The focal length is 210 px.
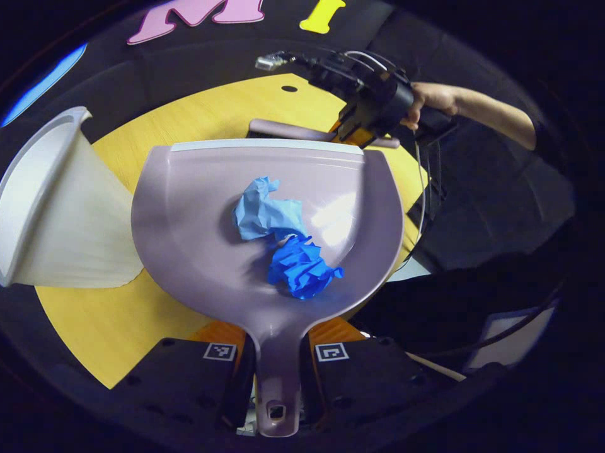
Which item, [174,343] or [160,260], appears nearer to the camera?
[174,343]

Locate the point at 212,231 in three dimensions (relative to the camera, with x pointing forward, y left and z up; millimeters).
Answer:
(144, 69, -4)

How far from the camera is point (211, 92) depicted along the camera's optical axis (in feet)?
1.191

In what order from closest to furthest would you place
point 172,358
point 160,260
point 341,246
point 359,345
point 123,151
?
point 172,358 → point 359,345 → point 160,260 → point 341,246 → point 123,151

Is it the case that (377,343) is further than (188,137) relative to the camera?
No

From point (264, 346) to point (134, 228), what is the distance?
12.1 cm

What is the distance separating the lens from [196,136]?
331 mm

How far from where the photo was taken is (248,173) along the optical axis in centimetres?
15.4

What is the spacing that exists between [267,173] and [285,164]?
0.058 ft

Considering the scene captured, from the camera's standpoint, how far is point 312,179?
6.45 inches

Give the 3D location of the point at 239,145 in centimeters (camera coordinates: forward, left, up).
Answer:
(14.7, 4.9, 7.6)

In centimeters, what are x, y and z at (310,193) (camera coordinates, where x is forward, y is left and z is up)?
(16.3, -0.7, 3.1)

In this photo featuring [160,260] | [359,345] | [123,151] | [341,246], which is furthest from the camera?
[123,151]

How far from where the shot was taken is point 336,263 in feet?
0.517

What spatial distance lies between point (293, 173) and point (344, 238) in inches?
2.88

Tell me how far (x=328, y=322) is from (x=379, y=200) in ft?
0.385

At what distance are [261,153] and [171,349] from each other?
163mm

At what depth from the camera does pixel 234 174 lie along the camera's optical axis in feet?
0.496

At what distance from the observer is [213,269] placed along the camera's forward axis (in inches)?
5.43

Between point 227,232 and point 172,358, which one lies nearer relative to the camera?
point 172,358

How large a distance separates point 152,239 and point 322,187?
0.141 meters

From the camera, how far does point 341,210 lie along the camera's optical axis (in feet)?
0.546

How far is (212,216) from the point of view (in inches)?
5.71
